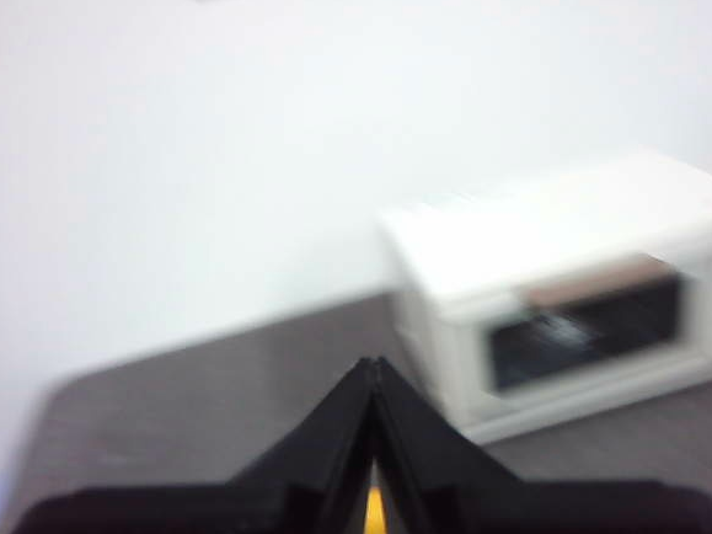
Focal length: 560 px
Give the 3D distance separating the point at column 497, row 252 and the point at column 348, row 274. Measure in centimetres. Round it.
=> 41 cm
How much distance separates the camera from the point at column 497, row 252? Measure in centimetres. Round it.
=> 53 cm
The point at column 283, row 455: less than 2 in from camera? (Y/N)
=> N
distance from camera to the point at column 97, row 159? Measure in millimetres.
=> 741 mm
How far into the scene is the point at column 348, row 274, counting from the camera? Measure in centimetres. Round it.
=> 91 cm
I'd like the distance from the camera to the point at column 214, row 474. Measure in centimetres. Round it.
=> 62 cm
